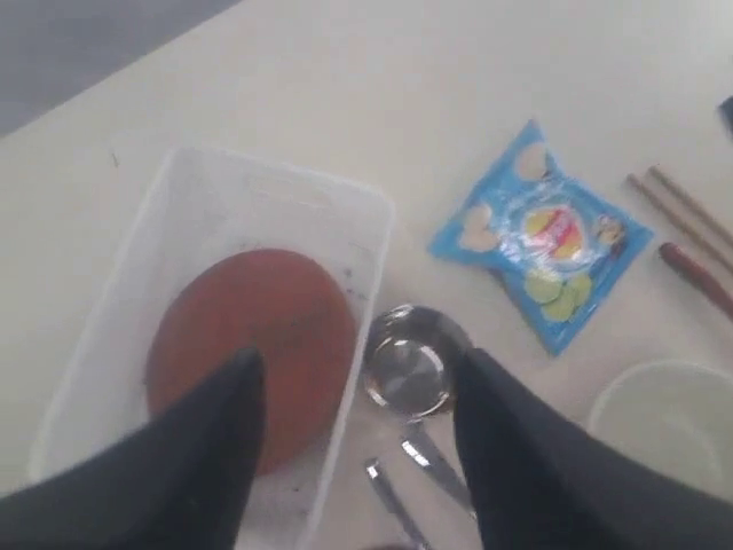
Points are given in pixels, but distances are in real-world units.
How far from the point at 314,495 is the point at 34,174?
330mm

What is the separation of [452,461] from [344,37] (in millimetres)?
369

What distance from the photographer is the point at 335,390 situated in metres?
0.35

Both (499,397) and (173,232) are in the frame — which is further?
(173,232)

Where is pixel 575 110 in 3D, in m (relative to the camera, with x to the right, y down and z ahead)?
(0.180, -0.119, 0.486)

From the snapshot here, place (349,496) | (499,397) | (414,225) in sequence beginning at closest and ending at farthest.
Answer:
1. (499,397)
2. (349,496)
3. (414,225)

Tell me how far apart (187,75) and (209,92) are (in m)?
0.03

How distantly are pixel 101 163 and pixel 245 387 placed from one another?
1.364 feet

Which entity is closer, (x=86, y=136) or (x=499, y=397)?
(x=499, y=397)

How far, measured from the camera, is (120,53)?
0.51 metres

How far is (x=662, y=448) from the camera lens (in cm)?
36.7

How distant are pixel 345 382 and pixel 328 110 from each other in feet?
0.80

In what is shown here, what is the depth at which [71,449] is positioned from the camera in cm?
31.1

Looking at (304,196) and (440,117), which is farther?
(440,117)

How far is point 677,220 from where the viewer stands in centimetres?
43.9

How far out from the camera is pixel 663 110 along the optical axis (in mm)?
485

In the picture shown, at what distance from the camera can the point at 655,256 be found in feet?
1.42

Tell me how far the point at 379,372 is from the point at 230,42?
1.064 ft

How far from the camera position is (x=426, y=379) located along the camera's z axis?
1.241 feet

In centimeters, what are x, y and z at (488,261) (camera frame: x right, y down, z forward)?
(8.6, 0.8, 39.0)

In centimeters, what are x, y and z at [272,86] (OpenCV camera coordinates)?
(-8.0, -14.2, 49.2)

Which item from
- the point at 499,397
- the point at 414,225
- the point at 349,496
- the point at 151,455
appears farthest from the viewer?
the point at 414,225

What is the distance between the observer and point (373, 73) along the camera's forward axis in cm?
49.9
